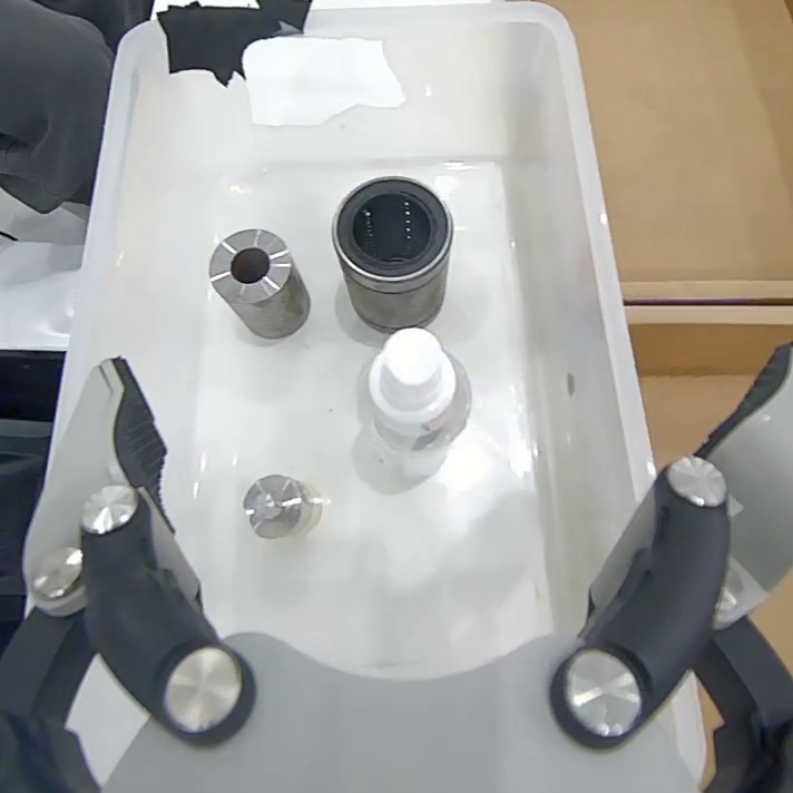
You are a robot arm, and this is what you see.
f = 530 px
I'm curious how long the paper label located at [324, 85] is.
Roughly 7.3 cm.
Can you tell me whether the small metal stud located at [277, 501] or the paper label located at [324, 85] is closer to the camera?
The small metal stud.
Work out how far the grey slotted metal cylinder located at [260, 284] is from the camera's viewpoint.
Roughly 23.9 cm.
